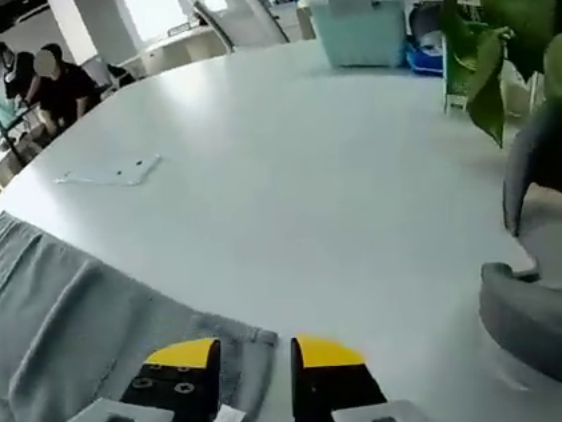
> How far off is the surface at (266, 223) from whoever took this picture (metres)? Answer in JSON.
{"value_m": 0.211}
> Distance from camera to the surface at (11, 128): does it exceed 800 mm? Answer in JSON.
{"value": true}
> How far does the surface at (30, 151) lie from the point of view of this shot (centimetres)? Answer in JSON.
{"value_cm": 157.8}
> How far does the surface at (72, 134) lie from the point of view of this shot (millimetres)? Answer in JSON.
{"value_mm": 669}
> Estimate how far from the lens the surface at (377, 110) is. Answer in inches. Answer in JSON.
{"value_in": 11.9}
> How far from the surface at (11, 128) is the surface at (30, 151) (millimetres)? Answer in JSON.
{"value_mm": 438}
